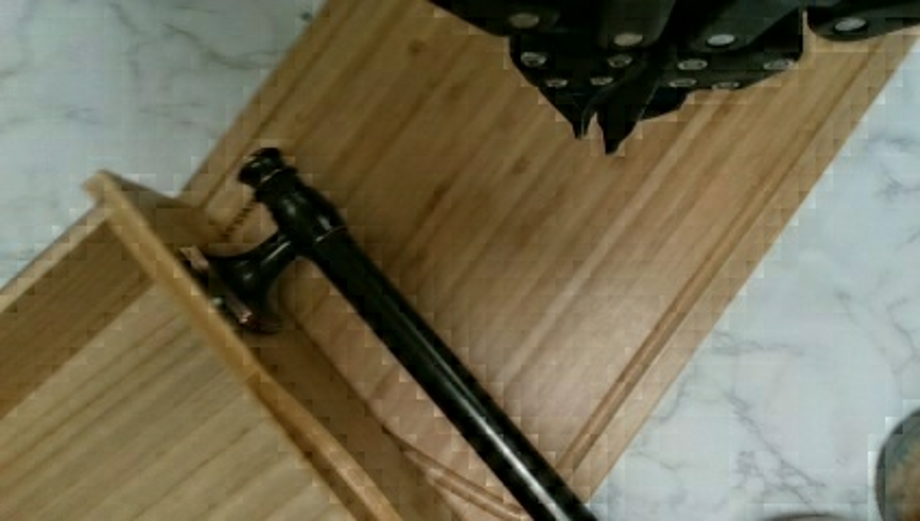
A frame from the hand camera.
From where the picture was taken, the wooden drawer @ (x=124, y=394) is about 38.1 centimeters away.
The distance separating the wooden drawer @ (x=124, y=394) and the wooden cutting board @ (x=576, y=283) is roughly 26.3 centimeters.
